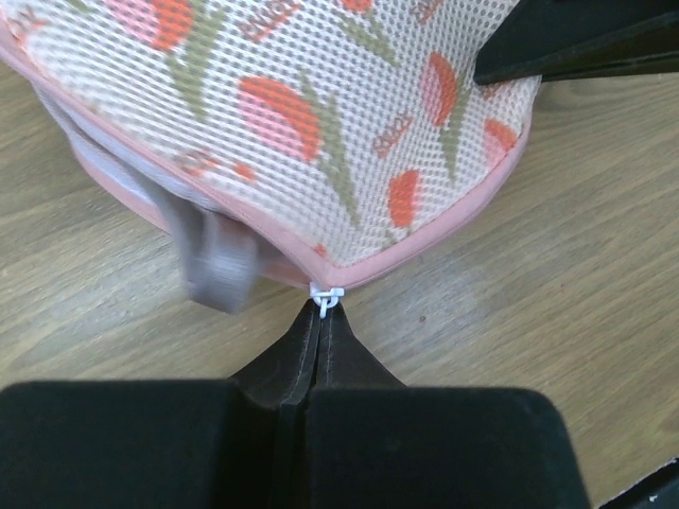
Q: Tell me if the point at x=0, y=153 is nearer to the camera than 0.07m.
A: No.
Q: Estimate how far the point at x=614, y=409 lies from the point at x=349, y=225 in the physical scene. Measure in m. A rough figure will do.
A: About 0.17m.
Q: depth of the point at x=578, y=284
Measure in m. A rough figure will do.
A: About 0.20m.
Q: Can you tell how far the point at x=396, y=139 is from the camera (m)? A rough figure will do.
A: About 0.15m.
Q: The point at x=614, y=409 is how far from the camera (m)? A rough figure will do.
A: About 0.20m.
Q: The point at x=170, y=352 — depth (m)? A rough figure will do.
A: About 0.17m.
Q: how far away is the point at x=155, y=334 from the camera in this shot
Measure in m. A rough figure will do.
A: About 0.17m.
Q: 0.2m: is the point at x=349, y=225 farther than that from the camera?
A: No.
